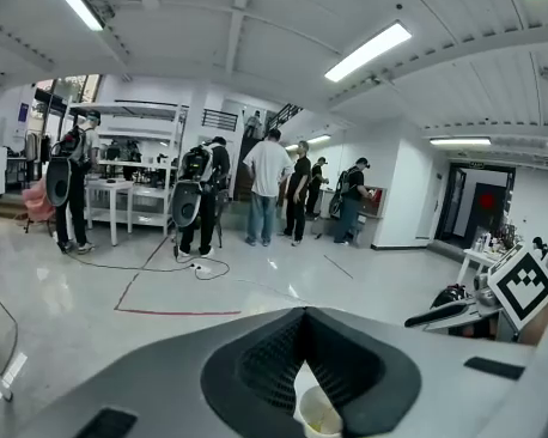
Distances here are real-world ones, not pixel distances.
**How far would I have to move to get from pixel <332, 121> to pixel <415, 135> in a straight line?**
6.5ft

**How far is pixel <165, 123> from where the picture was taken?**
20.4ft

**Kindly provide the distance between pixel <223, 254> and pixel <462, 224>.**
22.7ft

